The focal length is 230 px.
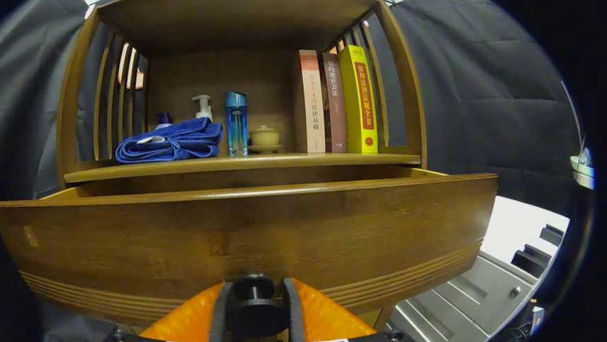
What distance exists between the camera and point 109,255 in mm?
115

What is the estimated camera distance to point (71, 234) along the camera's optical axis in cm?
10.4

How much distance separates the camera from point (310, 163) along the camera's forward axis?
292 millimetres

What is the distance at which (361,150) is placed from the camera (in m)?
0.46

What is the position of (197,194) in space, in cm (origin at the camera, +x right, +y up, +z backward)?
(-6.8, -1.7, -13.6)

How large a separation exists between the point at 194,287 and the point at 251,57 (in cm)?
69.8

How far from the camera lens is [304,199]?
152 mm

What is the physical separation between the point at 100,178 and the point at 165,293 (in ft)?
0.72

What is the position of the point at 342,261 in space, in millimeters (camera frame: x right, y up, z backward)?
(33, -79, -165)

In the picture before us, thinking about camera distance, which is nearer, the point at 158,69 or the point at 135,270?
the point at 135,270

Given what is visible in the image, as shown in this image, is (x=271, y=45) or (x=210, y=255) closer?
(x=210, y=255)

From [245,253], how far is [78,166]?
1.105 feet

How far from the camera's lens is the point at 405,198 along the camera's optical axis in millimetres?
177

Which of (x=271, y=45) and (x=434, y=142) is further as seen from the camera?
(x=434, y=142)

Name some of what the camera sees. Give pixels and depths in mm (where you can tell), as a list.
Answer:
- blue bottle [236, 122]: 563 mm
- pump bottle [203, 107]: 554 mm
- dark round knob [255, 299]
- folded blue towel [170, 141]: 332 mm
- small yellow cup [264, 137]: 553 mm
- countertop [249, 164]: 273 mm

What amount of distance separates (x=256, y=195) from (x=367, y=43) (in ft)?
1.66

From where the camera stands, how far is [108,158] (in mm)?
337

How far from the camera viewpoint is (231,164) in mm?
267
